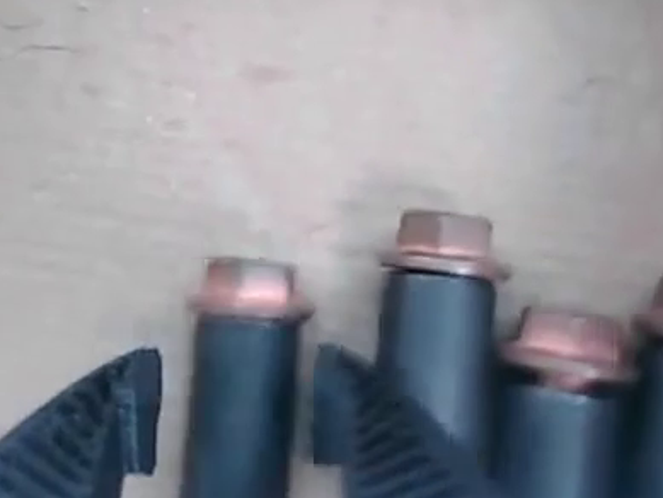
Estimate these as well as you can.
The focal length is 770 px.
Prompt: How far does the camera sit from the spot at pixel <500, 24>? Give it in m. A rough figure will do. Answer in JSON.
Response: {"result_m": 0.15}

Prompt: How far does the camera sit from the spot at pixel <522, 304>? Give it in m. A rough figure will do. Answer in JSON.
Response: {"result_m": 0.15}

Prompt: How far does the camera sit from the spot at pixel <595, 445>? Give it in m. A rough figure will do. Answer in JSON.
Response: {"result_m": 0.13}

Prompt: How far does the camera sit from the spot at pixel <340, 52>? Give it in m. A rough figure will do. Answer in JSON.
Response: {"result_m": 0.15}

